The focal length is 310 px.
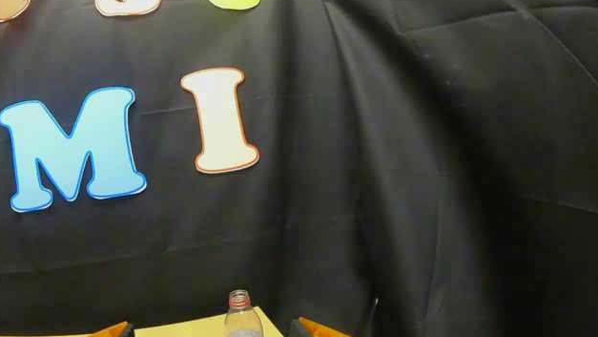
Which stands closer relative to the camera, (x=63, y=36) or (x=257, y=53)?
(x=63, y=36)

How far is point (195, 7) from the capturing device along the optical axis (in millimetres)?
769

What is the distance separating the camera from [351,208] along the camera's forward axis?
794mm

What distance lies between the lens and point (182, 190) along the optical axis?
0.70 meters

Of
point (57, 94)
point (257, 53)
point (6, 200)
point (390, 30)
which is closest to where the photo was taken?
point (6, 200)

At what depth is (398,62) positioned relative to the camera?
73.7 cm

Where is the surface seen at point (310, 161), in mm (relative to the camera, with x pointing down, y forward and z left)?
(-20, 821, -31)

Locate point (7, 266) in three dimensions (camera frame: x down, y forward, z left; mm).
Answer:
(262, 450, 684)

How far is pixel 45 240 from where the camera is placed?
0.52m

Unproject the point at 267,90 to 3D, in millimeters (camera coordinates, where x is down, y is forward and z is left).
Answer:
(-246, 830, 78)

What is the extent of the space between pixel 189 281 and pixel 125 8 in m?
0.88

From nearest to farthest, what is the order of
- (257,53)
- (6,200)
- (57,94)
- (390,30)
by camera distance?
(6,200) < (57,94) < (390,30) < (257,53)

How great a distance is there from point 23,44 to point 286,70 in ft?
2.46

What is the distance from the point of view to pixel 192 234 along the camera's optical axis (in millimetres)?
700

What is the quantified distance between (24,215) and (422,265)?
0.95m

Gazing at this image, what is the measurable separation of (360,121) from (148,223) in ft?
1.98

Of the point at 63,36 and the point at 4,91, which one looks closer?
the point at 4,91

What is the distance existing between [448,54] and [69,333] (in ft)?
3.96

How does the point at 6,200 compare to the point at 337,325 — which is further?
the point at 337,325

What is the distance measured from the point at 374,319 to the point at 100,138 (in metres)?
0.89

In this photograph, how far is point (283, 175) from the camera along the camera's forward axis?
0.83 m

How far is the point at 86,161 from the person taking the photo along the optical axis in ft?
1.94

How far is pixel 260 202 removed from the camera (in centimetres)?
79.0
